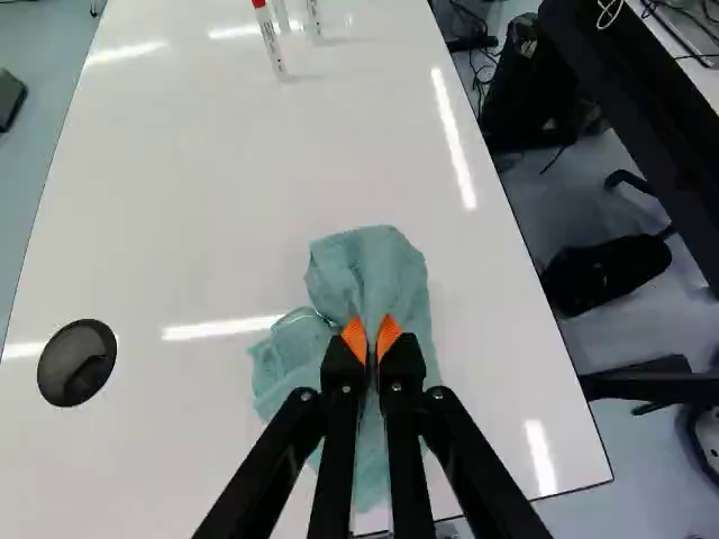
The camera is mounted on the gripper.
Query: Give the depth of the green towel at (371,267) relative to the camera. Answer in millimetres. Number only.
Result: 202
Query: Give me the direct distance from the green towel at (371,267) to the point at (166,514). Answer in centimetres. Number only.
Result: 27.2
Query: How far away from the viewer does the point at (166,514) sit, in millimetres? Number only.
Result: 220
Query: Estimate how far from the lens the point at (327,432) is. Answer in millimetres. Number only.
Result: 107
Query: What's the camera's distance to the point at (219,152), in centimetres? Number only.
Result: 35.5
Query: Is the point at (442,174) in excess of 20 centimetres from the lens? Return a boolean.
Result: True
